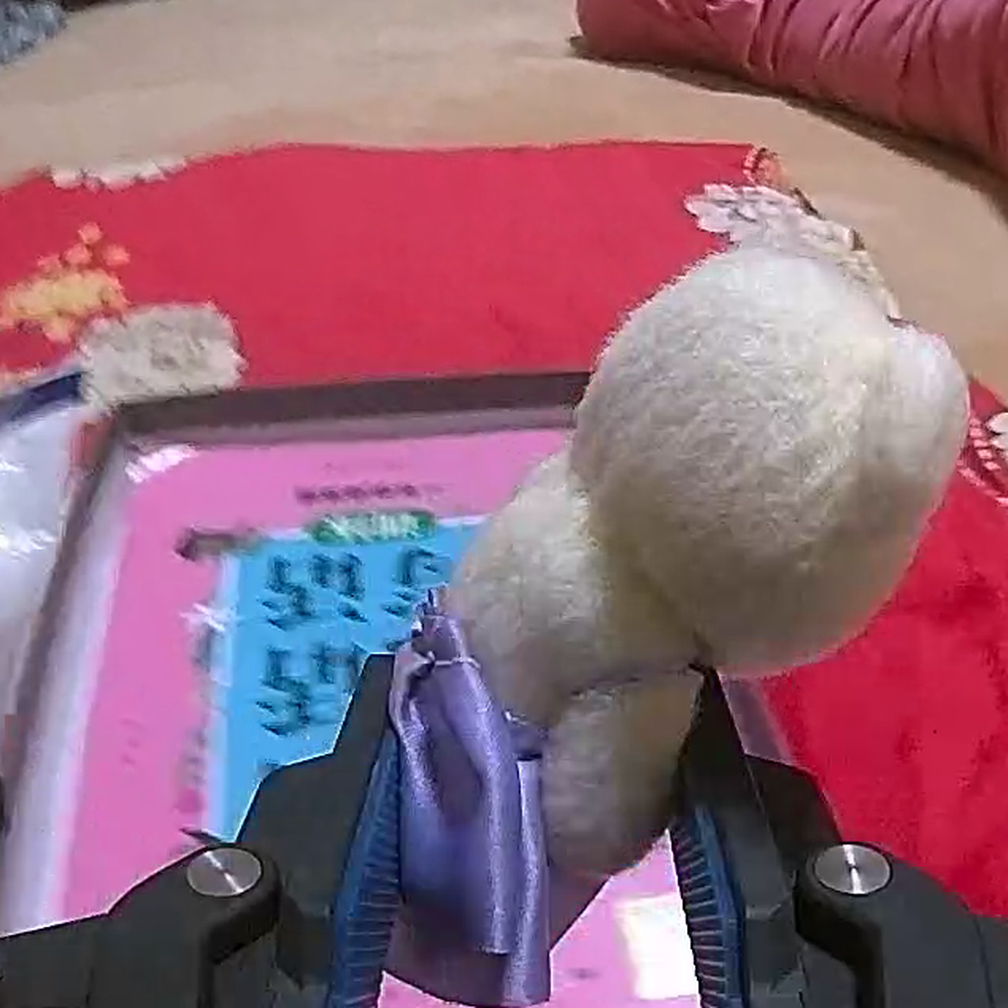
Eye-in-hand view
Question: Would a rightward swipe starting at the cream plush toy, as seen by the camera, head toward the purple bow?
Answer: No

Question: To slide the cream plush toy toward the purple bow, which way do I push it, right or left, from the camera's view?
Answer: Left

